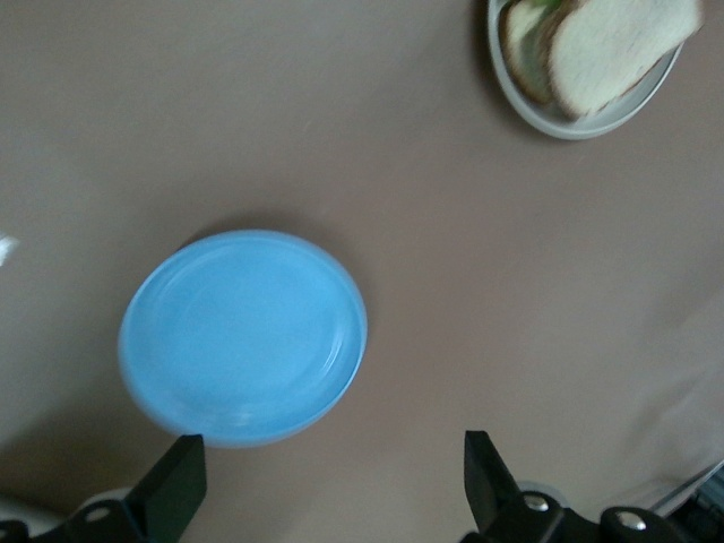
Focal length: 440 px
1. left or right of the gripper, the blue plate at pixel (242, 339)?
left
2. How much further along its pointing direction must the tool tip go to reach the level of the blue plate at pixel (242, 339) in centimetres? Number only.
22.0
